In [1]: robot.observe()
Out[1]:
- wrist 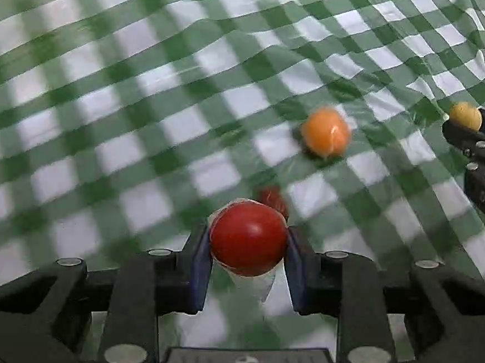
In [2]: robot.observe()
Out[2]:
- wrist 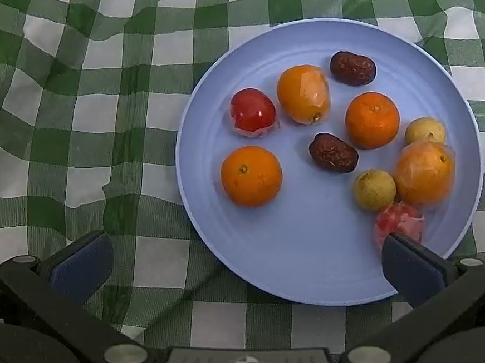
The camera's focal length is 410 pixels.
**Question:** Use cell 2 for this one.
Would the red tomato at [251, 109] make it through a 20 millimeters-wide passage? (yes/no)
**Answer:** No

